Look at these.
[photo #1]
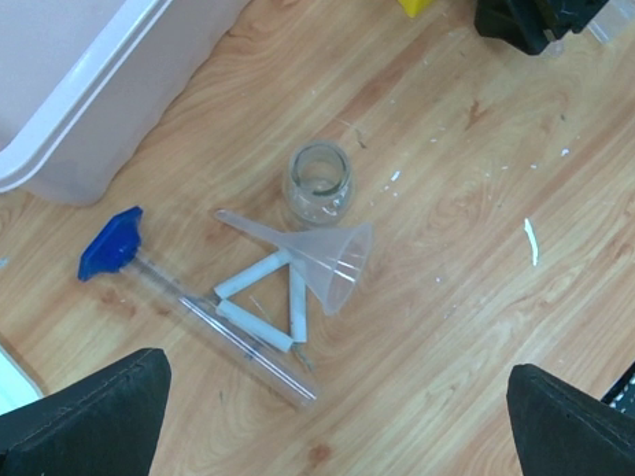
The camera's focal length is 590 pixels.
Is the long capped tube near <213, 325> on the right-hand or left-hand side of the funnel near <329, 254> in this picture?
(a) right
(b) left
b
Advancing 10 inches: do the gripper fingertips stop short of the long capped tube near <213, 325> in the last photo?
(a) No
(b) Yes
a
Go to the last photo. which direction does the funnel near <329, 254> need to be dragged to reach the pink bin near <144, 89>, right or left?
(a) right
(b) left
b
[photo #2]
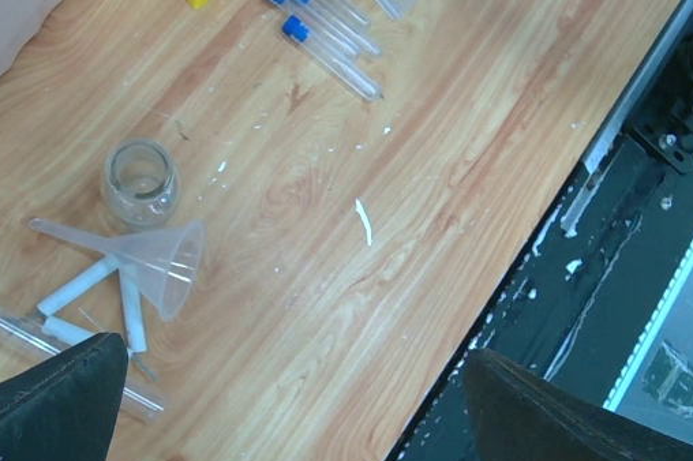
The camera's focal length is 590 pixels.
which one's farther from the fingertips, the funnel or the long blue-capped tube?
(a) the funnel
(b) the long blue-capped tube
b
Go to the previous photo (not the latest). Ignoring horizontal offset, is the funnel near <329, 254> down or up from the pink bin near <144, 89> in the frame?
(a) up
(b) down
b
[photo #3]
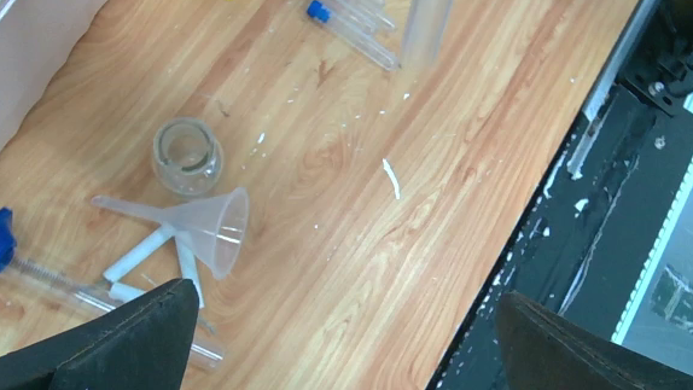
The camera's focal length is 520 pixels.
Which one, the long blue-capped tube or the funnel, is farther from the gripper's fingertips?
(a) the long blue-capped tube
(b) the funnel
a
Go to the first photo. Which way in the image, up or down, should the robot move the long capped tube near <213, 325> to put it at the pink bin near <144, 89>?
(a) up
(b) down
a
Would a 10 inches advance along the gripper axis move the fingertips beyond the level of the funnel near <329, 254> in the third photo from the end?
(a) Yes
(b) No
a
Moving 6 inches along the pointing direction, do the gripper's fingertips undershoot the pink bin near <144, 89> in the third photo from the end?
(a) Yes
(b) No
a
